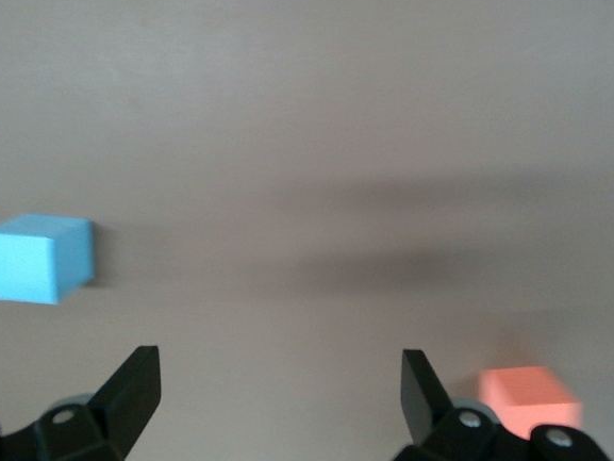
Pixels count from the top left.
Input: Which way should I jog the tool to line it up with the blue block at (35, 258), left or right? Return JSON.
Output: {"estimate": "left"}
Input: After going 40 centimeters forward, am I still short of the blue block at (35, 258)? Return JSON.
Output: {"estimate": false}
